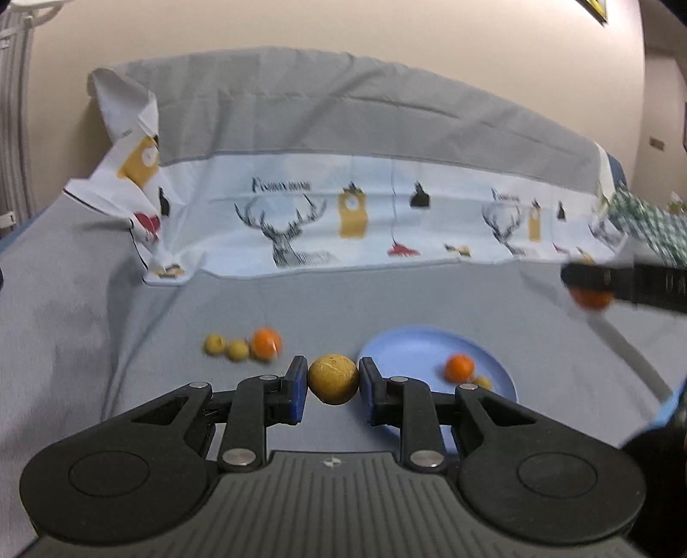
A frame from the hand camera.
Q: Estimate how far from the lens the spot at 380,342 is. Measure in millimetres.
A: Approx. 400 millimetres
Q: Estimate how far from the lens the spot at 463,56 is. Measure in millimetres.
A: Approx. 689 millimetres
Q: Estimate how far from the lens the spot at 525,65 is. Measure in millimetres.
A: Approx. 742 millimetres
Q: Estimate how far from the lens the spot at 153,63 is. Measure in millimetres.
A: Approx. 471 millimetres
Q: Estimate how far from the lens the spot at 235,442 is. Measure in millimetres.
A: Approx. 65 millimetres
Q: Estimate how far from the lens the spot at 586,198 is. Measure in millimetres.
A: Approx. 931 millimetres
